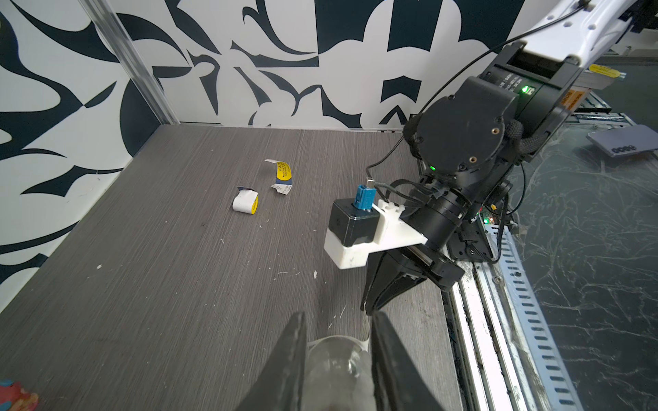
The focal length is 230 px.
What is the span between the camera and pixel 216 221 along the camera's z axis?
1.520ft

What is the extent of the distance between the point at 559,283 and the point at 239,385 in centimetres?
51.0

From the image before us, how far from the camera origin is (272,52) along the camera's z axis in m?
0.559

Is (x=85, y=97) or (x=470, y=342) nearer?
(x=470, y=342)

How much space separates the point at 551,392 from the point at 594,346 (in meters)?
0.099

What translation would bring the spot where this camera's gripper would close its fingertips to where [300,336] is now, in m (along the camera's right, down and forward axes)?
(-0.013, -0.003, -0.011)

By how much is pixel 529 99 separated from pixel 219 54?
0.639 metres

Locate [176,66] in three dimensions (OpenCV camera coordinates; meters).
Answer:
(-0.413, -0.319, 0.597)

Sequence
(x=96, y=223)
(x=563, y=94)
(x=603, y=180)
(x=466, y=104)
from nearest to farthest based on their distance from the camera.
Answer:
(x=466, y=104) < (x=563, y=94) < (x=96, y=223) < (x=603, y=180)

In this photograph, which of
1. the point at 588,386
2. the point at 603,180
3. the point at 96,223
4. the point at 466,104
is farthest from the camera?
the point at 603,180

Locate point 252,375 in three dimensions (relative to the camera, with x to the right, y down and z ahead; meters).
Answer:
(-0.113, 0.229, 0.314)

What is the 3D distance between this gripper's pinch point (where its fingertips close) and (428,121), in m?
0.138

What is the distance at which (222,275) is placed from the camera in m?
0.397

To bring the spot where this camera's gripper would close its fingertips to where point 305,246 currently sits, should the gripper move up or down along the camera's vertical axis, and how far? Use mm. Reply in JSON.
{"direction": "down", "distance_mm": 35}

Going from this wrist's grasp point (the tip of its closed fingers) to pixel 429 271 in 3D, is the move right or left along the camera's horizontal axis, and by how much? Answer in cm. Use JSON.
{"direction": "right", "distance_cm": 8.8}

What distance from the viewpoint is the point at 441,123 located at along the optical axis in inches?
6.28

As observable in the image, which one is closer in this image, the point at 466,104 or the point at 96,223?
the point at 466,104

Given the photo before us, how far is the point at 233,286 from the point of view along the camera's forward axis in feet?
1.267

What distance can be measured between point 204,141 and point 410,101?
56.6cm

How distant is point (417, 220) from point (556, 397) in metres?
0.306

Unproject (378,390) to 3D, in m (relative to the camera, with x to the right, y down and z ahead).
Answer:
(0.015, 0.062, 0.079)

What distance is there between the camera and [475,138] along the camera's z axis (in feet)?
0.491

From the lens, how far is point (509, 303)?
0.360 m

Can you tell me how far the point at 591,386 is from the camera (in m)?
0.298

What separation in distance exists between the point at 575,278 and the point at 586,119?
1.642ft

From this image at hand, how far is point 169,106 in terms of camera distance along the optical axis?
68.2cm

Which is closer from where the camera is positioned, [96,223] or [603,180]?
[96,223]
